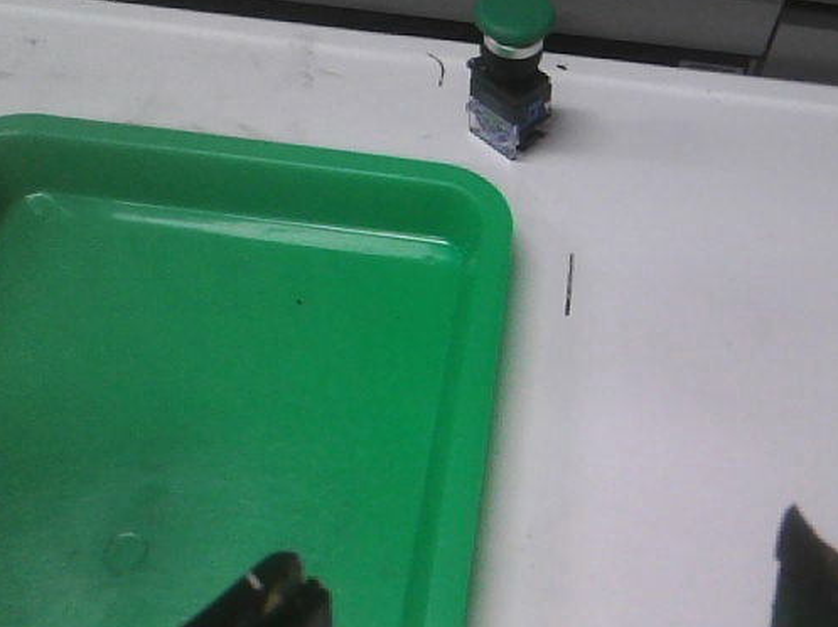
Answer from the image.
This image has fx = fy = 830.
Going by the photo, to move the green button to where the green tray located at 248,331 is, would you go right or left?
left
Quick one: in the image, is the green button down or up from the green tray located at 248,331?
up
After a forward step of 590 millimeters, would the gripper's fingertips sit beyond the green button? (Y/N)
Y
